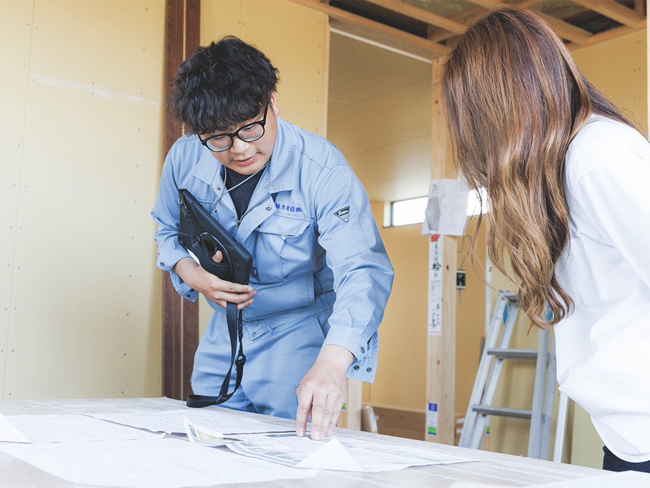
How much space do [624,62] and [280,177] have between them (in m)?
3.03

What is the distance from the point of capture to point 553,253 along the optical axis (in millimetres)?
1028

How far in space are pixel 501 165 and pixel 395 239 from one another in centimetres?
711

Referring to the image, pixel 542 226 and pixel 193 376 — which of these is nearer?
pixel 542 226

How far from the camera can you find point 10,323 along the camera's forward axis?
246 cm

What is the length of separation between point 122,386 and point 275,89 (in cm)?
172

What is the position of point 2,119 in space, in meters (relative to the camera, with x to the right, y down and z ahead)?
(-1.30, -0.50, 2.50)

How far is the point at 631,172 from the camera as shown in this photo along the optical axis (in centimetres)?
88

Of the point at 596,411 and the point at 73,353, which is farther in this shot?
the point at 73,353

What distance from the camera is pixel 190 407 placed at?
4.93 feet

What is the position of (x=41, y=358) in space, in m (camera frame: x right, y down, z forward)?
(-1.16, 0.47, 2.53)

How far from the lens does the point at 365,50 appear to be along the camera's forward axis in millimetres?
4226

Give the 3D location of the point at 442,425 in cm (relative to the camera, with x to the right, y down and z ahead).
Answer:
(70, 108, 371)

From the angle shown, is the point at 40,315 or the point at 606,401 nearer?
the point at 606,401

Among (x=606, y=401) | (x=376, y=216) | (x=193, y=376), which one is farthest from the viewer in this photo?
(x=376, y=216)

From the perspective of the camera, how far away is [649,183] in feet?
2.88

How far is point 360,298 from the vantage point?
4.38ft

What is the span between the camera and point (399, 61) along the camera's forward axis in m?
4.39

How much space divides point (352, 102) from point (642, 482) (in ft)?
15.2

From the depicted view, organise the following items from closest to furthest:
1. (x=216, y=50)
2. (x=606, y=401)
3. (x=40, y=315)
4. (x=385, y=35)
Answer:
(x=606, y=401) → (x=216, y=50) → (x=40, y=315) → (x=385, y=35)

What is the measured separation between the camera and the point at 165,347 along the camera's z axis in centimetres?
279

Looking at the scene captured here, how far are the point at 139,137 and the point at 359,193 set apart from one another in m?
1.66

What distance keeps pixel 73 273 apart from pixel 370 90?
301 cm
